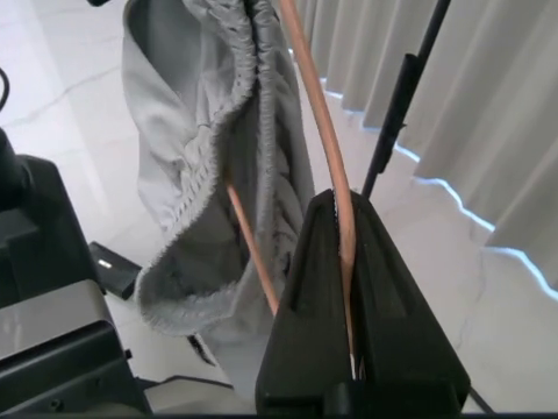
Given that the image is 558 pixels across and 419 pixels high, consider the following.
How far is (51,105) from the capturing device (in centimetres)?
165.8

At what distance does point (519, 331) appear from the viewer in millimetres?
1148

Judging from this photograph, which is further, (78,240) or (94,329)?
(78,240)

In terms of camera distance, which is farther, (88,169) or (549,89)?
(88,169)

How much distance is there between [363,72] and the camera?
1.726 m

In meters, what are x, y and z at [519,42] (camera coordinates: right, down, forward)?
(0.753, -0.525, 1.117)

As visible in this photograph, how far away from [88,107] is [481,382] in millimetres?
1816

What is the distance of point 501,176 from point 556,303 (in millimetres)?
479

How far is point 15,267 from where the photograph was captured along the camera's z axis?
0.389 m

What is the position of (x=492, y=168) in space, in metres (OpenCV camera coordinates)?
(0.787, -0.153, 1.328)

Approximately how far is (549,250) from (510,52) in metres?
0.683

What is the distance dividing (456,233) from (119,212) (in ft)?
4.069

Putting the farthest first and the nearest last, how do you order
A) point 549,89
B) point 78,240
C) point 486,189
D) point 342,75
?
point 342,75, point 486,189, point 549,89, point 78,240

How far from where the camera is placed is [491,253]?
1.353 metres

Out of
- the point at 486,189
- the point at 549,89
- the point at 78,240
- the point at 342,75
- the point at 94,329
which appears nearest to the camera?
the point at 94,329

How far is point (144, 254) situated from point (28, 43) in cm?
147.6

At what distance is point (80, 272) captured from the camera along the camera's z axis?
0.400m

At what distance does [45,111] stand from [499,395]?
1.958m

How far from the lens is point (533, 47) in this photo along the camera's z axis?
1084 millimetres

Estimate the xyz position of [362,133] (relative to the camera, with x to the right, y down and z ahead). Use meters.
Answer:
(0.399, -0.366, 1.782)

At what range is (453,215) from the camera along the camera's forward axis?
146.6cm

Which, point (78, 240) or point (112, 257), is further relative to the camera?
point (112, 257)

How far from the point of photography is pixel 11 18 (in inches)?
82.71
